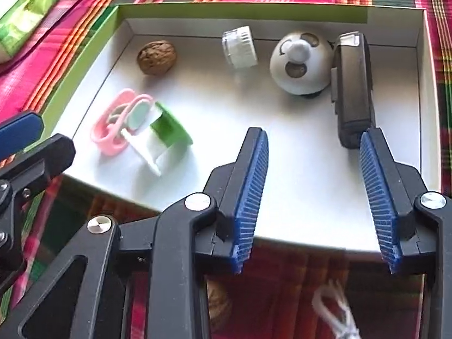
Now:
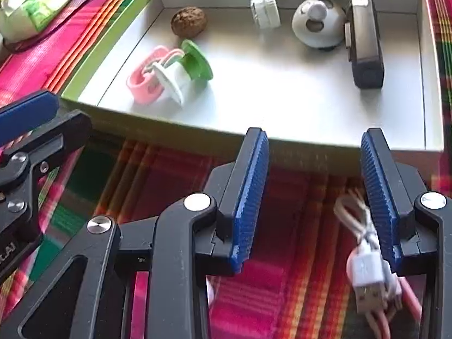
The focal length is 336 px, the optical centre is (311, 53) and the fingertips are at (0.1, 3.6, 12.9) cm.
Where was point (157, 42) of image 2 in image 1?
[123, 81]
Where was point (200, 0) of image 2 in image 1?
[170, 28]
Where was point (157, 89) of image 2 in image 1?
[123, 142]
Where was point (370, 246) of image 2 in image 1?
out of view
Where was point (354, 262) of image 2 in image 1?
out of view
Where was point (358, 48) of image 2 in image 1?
[345, 103]
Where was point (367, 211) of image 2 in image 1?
[347, 311]
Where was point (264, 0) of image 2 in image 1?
[238, 36]
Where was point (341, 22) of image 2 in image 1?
[327, 63]
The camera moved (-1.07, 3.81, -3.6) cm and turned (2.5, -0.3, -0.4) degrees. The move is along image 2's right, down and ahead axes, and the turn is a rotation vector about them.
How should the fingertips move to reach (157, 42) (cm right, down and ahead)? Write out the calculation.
Same point in image 1: (123, 81)
Lens distortion: large, but it has little effect on this depth
With the camera's turn undone = (123, 81) rotated by (-2.5, 0.3, 0.4) degrees = (124, 94)
Disparity in y = 94 - 42 = 52 px
Pixels from centre = 94 - 53 = 41 px
Depth = (focal length · move down - pixels from centre · move ahead) / disparity = (336 · 3.81 - 41 · (-3.6)) / 52 = (1280.16 - (-147.6)) / 52 = 1427.76 / 52 = 27.5 cm
Right of the camera ≈ -13.6 cm
Down from the camera ≈ -1.0 cm
From the fingertips = (right, down, depth) - fingertips = (-13.6, -1.0, 27.5) - (0.1, 3.6, 12.9) = (-13.7, -4.6, 14.6) cm
Would the fingertips close on that exact spot? no
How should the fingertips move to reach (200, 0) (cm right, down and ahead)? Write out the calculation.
Same point in image 1: (170, 28)
Lens distortion: large, but it has little effect on this depth
With the camera's turn undone = (170, 28) rotated by (-2.5, 0.3, 0.4) degrees = (173, 42)
Disparity in y = 42 - 0 = 42 px
Pixels from centre = 42 - 53 = -11 px
Depth = (focal length · move down - pixels from centre · move ahead) / disparity = (336 · 3.81 - (-11) · (-3.6)) / 42 = (1280.16 - 39.6) / 42 = 1240.56 / 42 = 29.5 cm
Right of the camera ≈ -10.2 cm
Down from the camera ≈ -4.9 cm
From the fingertips = (right, down, depth) - fingertips = (-10.2, -4.9, 29.5) - (0.1, 3.6, 12.9) = (-10.3, -8.5, 16.6) cm
Would the fingertips close on that exact spot? no
